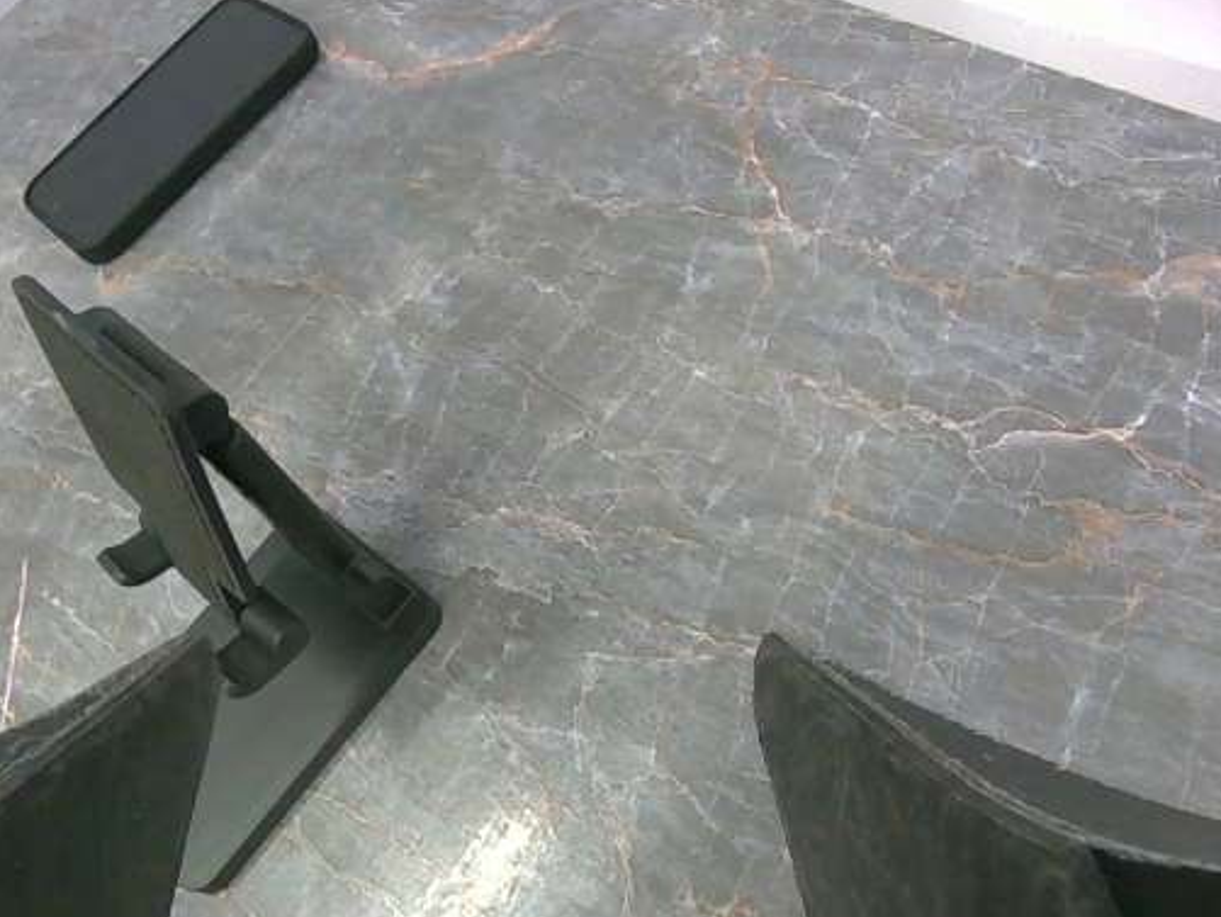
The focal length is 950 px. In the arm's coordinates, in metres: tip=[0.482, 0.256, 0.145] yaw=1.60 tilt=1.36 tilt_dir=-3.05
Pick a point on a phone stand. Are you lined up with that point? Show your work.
Phone stand: at (351, 623)
Going straight down, the gripper lands at: (620, 821)
Error right in the image ~ -0.081 m
Error up in the image ~ 0.064 m
Image right, in the arm's axes = (cos(yaw), sin(yaw)) = (cos(1.60), sin(1.60)) = (-0.029, 1.000)
Image up, in the arm's axes = (-sin(yaw), cos(yaw)) = (-1.000, -0.029)
Move = error right * image right + error up * image up = -0.081 * (-0.029, 1.000) + 0.064 * (-1.000, -0.029) = (-0.062, -0.083) m
Goal = tip + move = (0.482, 0.256) + (-0.062, -0.083) = (0.420, 0.173) m
Distance to move = sqrt((-0.062)**2 + (-0.083)**2) = 0.104 m
Lined up (within 0.02 m)? 0.104 >= 0.02, so no
